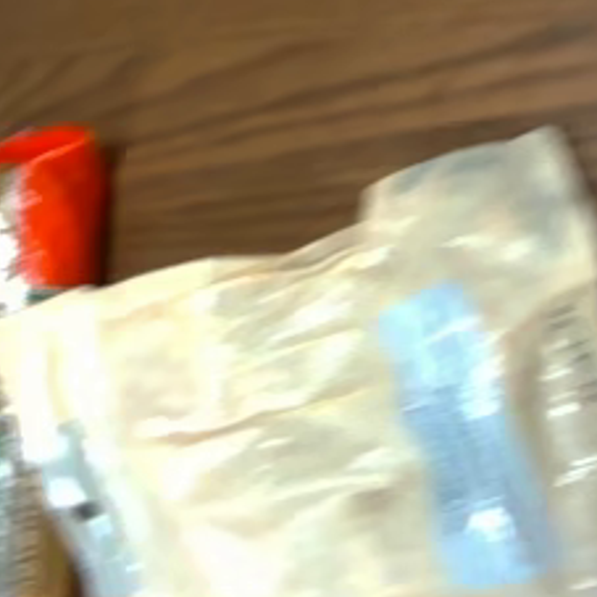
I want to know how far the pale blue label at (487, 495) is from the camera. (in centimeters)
around 22.1 cm

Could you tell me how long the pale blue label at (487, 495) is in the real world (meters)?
around 0.080 m

